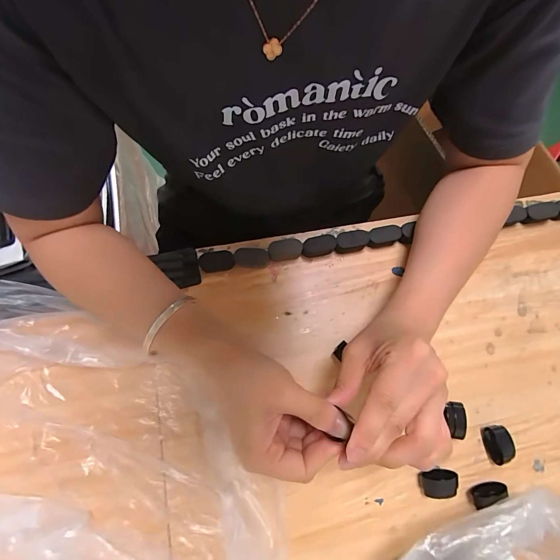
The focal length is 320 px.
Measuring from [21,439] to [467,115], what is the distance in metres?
0.504

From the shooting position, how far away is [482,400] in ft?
1.110

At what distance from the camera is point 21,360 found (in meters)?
0.319

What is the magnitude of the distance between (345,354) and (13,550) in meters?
0.337

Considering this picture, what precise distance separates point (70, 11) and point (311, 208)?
0.342 m

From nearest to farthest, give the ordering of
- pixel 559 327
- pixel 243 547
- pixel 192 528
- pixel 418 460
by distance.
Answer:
pixel 418 460 → pixel 243 547 → pixel 192 528 → pixel 559 327

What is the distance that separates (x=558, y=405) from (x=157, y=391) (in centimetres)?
41.3

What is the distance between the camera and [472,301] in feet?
1.184

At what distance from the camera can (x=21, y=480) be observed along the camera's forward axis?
0.966ft

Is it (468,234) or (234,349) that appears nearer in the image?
(234,349)

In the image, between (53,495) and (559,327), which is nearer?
(53,495)

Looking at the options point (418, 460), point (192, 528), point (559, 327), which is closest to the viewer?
point (418, 460)

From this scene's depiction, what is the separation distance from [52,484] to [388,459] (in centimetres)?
30.1

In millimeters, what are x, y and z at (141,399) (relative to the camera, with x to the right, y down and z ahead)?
(-137, 118, 319)

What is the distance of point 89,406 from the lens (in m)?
0.317

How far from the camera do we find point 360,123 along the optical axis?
0.925ft

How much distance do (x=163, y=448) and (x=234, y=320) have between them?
0.139 m

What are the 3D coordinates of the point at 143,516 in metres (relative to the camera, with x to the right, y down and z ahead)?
(-0.125, 0.216, 0.294)

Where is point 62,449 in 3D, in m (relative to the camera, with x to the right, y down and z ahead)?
(-0.207, 0.162, 0.305)

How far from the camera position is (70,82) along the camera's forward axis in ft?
0.627

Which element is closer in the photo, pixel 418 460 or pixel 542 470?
pixel 418 460

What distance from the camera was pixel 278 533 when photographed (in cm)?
27.4

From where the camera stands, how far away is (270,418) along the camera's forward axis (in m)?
0.215
